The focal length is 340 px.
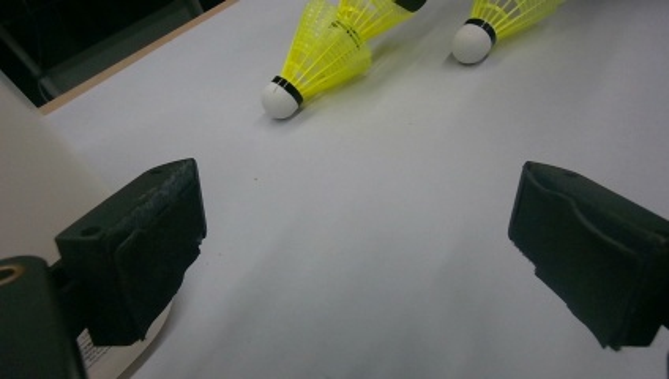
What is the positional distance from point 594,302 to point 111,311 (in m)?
0.096

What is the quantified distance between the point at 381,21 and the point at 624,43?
16.7cm

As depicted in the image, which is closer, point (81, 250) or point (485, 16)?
point (81, 250)

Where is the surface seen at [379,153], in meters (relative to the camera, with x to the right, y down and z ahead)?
(0.027, -0.022, 0.208)

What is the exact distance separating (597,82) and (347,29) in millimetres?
165

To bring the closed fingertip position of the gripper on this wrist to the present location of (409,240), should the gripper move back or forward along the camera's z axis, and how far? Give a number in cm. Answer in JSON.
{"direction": "forward", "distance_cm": 5.1}

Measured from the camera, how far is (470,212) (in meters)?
0.166

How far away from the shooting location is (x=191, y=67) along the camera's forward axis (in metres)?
0.360

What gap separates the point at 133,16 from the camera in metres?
1.550

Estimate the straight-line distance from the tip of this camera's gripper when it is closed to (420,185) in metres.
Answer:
0.081

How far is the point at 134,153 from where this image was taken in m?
0.264

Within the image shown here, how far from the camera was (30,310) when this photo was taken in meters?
0.054

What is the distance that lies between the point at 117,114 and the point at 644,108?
40.0 cm

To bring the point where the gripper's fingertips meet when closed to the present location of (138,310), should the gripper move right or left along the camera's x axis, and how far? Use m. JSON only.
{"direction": "left", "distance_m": 0.050}

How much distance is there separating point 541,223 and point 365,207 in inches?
4.23

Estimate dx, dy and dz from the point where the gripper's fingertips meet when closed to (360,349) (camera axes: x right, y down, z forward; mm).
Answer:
(0, 61, 22)

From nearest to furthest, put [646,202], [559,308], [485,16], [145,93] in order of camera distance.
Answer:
[559,308]
[646,202]
[485,16]
[145,93]

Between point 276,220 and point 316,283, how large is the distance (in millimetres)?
47

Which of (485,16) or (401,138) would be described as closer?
(401,138)

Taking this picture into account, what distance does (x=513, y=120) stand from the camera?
0.667 ft

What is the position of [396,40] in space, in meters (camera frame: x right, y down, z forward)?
(0.056, -0.133, 0.305)

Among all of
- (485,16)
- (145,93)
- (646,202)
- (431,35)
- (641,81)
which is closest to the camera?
(646,202)

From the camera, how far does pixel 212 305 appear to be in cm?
16.0

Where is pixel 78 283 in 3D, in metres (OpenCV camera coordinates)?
(-0.049, 0.018, 0.065)

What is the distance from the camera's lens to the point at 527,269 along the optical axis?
5.56 inches

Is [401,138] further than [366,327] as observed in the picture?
Yes

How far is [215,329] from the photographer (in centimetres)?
15.2
